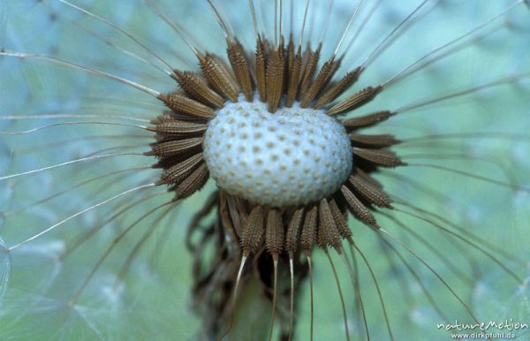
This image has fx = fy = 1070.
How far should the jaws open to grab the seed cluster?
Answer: 1.4 centimetres
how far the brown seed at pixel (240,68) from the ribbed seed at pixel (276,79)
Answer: 0.2 centimetres
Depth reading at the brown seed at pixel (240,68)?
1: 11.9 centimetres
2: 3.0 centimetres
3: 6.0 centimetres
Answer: 3: 6.0 centimetres
